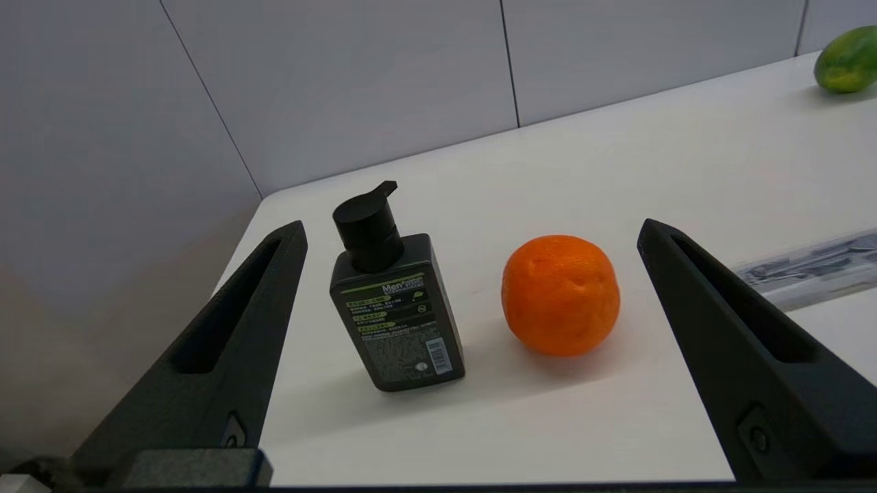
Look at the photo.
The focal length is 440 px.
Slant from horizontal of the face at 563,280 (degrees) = 37
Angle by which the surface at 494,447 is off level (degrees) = 0
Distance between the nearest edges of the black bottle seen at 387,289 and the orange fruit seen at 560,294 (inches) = 1.3
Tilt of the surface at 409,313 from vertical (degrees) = 1
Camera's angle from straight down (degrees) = 57
